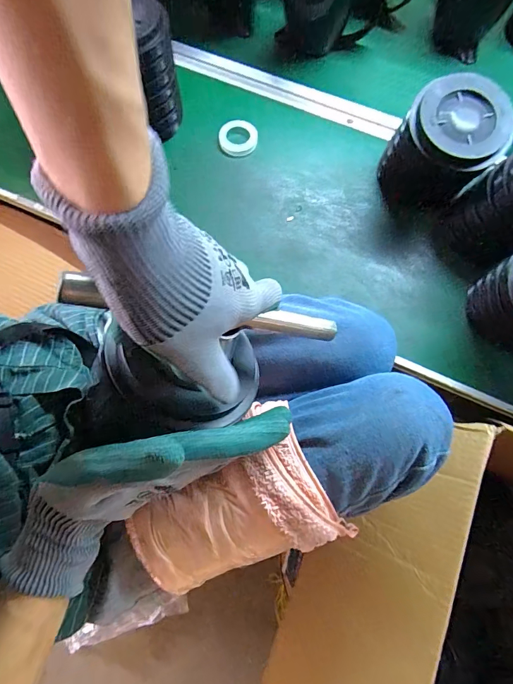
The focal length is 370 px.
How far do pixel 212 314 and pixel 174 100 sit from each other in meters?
0.51

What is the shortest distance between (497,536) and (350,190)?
0.69m

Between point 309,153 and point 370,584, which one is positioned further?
point 309,153

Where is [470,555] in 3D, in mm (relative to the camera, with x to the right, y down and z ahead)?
(410, 409, 704)

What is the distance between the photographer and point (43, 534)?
0.23 meters

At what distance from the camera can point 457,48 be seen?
0.65m

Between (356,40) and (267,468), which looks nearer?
(267,468)

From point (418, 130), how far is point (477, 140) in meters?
0.07

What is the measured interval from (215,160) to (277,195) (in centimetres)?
11.2

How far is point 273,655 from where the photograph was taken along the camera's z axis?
48.9 centimetres

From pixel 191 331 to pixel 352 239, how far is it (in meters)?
0.42

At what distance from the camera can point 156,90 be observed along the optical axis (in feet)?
1.71

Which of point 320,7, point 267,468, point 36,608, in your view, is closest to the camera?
point 36,608

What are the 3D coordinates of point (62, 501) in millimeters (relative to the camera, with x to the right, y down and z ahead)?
(-116, 96, 221)

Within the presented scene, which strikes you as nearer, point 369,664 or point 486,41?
point 369,664

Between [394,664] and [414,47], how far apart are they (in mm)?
898

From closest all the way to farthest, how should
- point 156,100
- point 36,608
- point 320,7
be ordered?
point 36,608 → point 156,100 → point 320,7

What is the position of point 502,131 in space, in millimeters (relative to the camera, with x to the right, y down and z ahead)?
(289, -247, 444)

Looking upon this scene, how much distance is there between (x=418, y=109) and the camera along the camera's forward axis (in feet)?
1.50

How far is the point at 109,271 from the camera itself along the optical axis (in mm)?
150

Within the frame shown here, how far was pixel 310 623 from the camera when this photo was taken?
47.6cm

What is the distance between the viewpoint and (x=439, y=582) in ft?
1.30

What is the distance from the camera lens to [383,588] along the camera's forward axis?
0.43m
